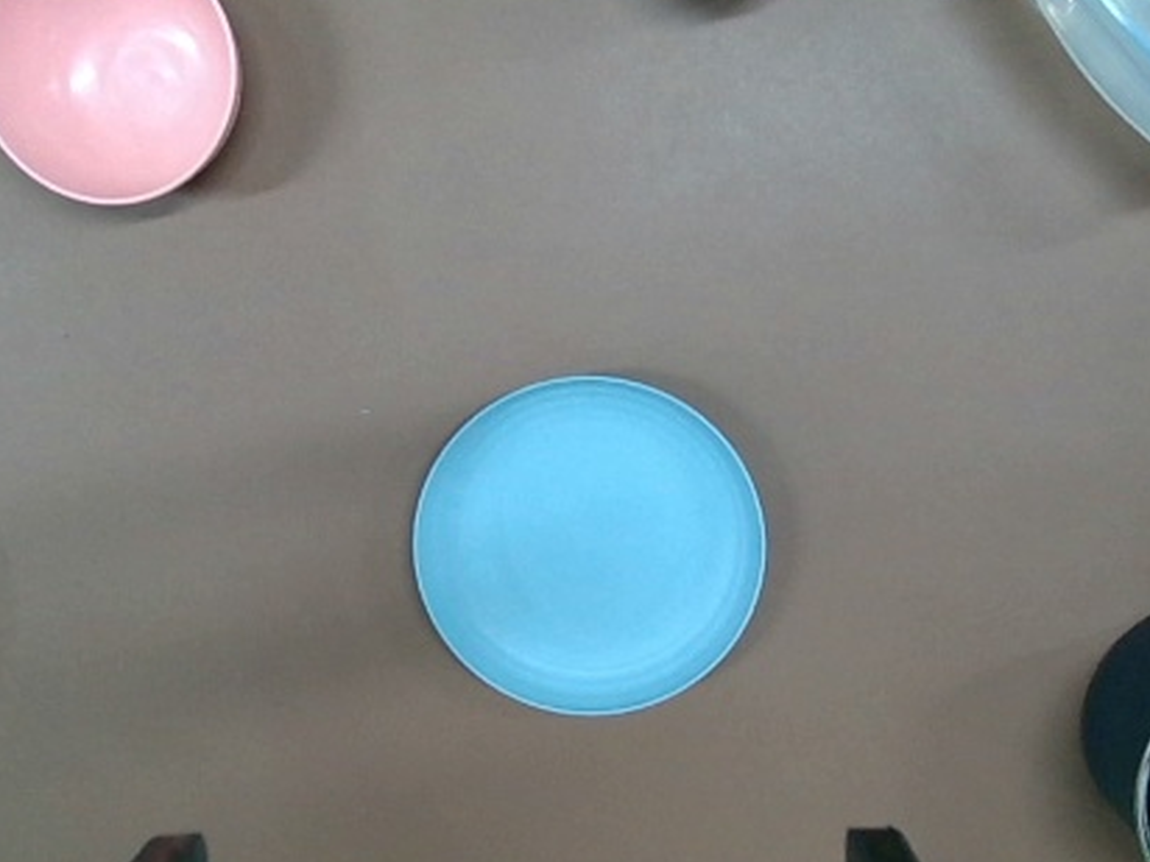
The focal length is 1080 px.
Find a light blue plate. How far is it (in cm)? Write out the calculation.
Pixel: (587, 542)
Edge pixels: (414, 546), (766, 546)
Apparent span = 766 - 414 = 352 px
Actual span ≈ 20.2 cm
Depth = focal length · actual span / apparent span = 1080 · 20.2 / 352 = 62.0 cm
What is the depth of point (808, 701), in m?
0.651
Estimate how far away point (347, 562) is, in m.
0.643
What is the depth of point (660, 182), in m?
0.596
